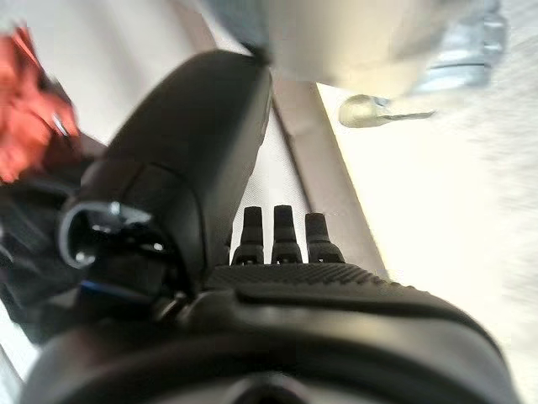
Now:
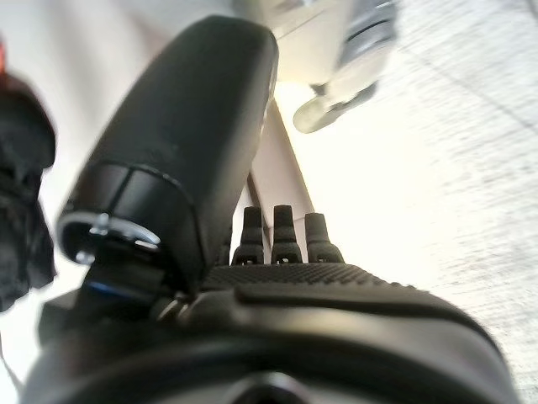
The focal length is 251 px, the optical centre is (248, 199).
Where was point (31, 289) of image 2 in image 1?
hidden
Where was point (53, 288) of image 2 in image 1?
hidden
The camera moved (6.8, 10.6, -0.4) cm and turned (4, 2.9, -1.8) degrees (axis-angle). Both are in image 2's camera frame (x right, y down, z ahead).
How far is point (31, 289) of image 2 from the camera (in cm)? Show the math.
Same point in image 1: hidden, so can't triangulate
Depth ≈ 39.3 cm
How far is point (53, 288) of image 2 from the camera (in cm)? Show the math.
Same point in image 1: hidden, so can't triangulate
Depth ≈ 39.2 cm
